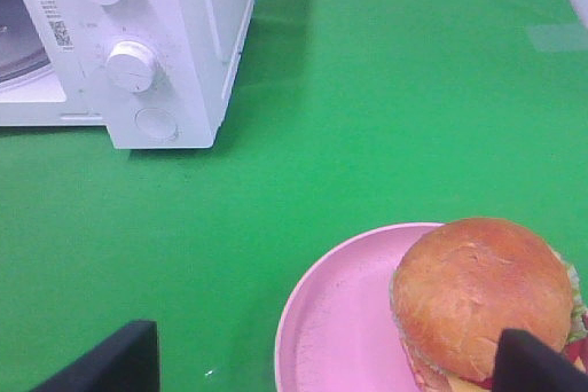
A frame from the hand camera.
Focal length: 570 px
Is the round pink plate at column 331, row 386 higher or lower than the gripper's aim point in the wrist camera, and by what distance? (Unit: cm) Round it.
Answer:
16 centimeters down relative to the gripper axis.
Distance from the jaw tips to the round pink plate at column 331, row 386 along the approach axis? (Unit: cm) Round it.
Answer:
The round pink plate at column 331, row 386 is 20 centimeters ahead.
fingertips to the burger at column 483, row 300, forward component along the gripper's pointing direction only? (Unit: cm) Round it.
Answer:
Something like 16 centimeters.
